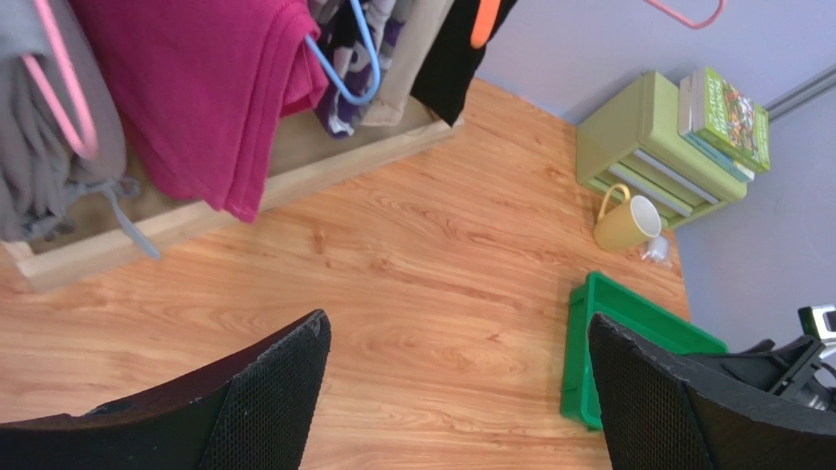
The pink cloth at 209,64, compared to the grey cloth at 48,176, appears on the right side in the image.
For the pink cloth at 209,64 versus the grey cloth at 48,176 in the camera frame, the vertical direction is up.
